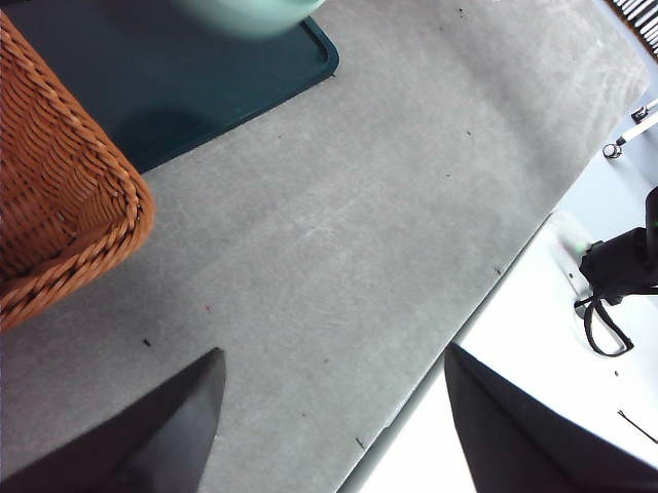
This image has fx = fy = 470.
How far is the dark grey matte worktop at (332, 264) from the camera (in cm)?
37.6
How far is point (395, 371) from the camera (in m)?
0.362
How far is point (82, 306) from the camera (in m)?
0.283
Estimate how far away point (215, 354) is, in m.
0.118
